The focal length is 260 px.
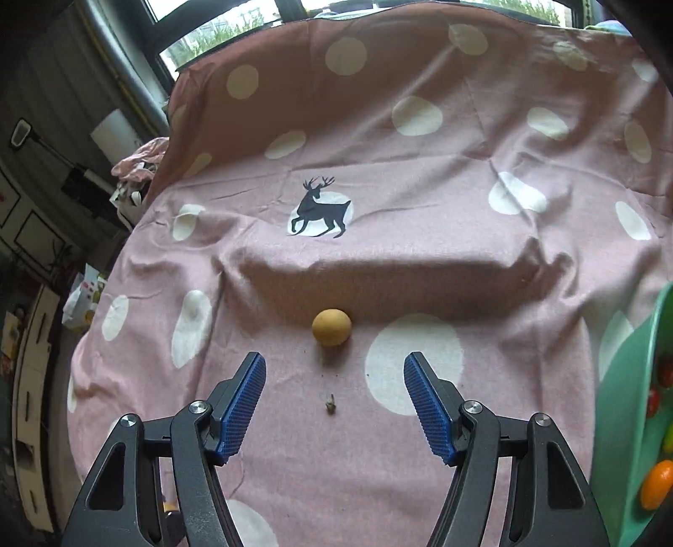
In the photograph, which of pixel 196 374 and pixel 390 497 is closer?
pixel 390 497

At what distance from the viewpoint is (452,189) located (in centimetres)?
22.3

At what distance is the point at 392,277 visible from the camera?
172mm

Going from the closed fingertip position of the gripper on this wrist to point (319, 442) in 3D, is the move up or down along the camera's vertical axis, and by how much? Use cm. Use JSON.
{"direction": "down", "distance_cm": 6.5}

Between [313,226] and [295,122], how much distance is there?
9.21 inches

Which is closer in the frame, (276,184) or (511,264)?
(511,264)

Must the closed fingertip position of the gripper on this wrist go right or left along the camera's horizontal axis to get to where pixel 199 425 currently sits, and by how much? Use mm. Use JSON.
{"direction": "left", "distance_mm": 45}

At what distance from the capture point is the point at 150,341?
8.57 inches

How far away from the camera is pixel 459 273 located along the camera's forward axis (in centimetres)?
15.8

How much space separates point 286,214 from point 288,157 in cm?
12.1

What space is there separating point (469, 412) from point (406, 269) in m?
0.111

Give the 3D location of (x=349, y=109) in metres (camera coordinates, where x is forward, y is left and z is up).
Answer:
(0.310, -0.020, 0.259)

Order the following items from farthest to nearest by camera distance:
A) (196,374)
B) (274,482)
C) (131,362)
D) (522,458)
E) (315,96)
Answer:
(315,96) > (131,362) > (196,374) > (274,482) > (522,458)

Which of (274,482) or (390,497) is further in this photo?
(274,482)

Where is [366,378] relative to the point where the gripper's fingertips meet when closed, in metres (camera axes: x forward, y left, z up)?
(0.037, -0.020, -0.023)

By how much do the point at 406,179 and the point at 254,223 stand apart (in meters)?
0.161

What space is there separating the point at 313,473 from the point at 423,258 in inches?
6.34

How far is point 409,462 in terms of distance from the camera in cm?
13.0

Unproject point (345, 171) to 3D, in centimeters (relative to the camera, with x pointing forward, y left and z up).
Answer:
(27.5, -1.1, 13.4)

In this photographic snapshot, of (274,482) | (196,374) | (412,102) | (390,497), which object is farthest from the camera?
(412,102)

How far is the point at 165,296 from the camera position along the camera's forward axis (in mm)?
245

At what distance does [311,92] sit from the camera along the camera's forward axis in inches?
12.59

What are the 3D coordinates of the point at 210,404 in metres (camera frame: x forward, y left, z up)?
(0.077, 0.044, -0.040)

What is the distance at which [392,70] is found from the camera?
0.271m

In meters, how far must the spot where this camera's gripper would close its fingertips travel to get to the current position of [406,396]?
0.060

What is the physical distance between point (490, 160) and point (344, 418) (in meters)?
0.292

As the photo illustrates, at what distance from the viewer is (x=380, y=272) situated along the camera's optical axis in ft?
0.567
